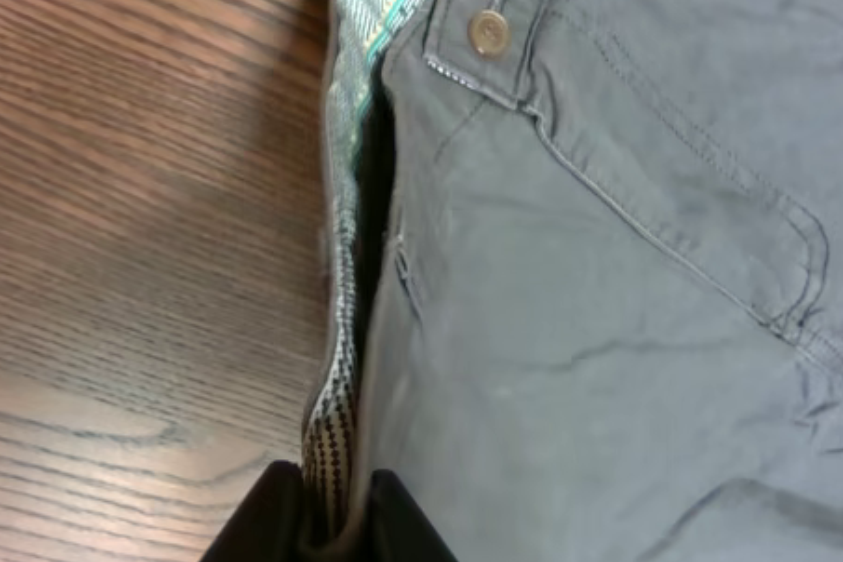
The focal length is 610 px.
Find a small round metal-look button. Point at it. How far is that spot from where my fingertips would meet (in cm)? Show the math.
Where the fingertips would meet: at (329, 492), depth ≈ 9.5 cm
Small round metal-look button: at (488, 25), depth ≈ 21.7 cm
Forward = object depth - fingertip depth = 21.7 - 9.5 = 12.2 cm
Right of the fingertips ≈ 5.6 cm
Down from the fingertips ≈ -12.5 cm
Distance = √(forward² + right² + down²) = √(12.2² + 5.6² + (-12.5)²) = 18.3 cm
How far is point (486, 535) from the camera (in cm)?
27.2
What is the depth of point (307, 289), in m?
0.23
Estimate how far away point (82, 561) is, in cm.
24.0
